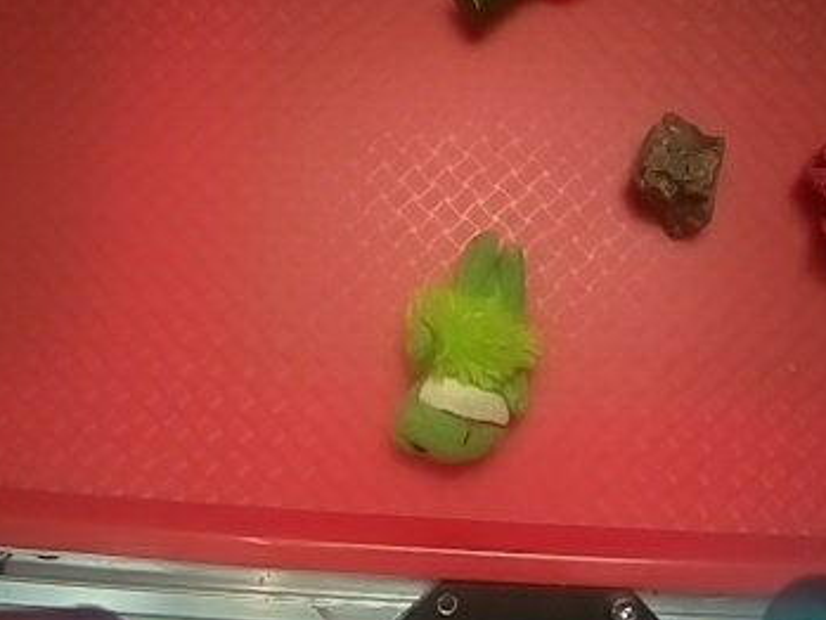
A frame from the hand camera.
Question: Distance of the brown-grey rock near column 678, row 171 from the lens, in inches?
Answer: 10.5 inches from the camera.

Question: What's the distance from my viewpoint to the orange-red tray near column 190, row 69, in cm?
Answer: The camera is 28.8 centimetres from the orange-red tray near column 190, row 69.

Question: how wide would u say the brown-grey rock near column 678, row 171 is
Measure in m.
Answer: 0.029 metres wide.

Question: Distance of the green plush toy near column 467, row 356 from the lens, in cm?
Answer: Its depth is about 25.2 centimetres.

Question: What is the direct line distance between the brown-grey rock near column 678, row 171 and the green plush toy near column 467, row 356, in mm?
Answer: They're about 99 millimetres apart.

